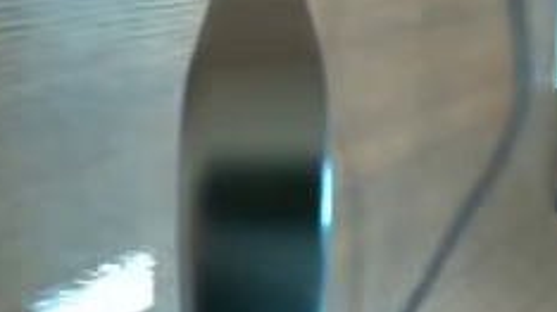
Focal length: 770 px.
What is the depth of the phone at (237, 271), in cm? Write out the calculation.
Actual span ≈ 1.0 cm
Edges: (182, 271), (327, 271)
Span in pixels = 327 − 182 = 145 px
Distance from the camera = focal length × actual span / span in pixels = 770 × 1.0 / 145 = 5.3 cm
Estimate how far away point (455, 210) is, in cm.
38.0
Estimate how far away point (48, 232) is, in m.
0.184
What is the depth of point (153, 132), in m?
0.203
